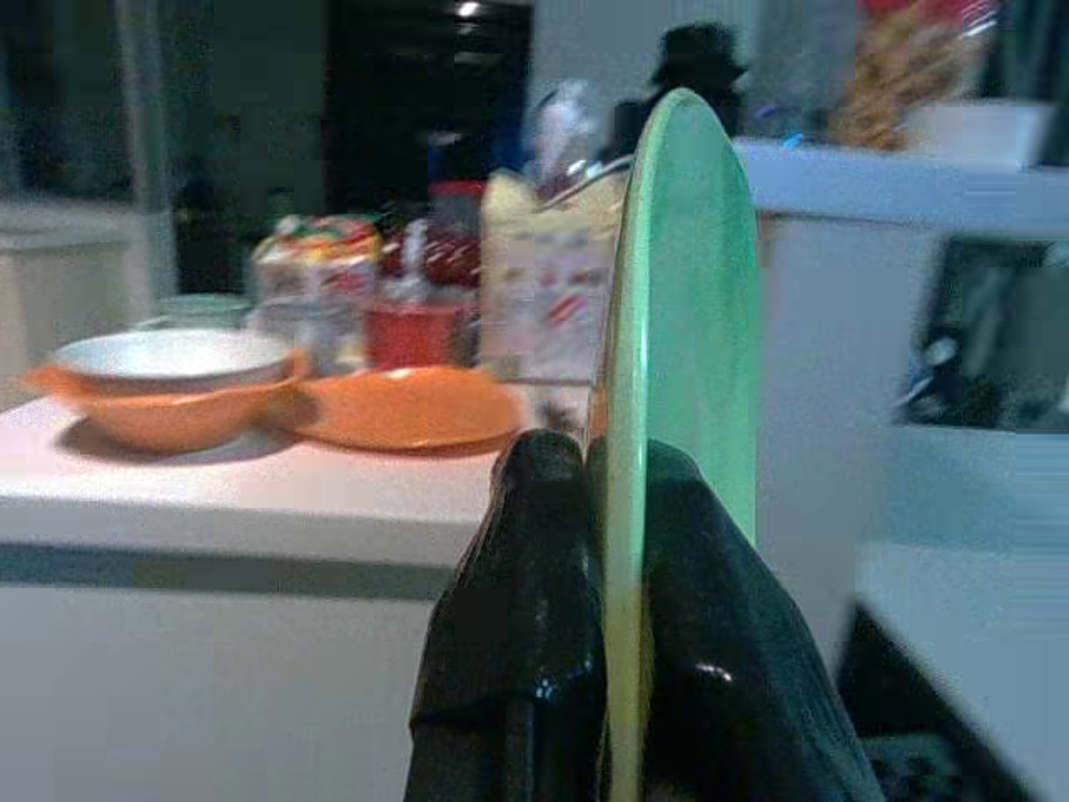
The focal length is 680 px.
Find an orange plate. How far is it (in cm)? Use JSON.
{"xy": [476, 416], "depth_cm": 61.3}
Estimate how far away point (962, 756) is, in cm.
39.0
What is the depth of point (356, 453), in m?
0.518
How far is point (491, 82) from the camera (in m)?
0.905
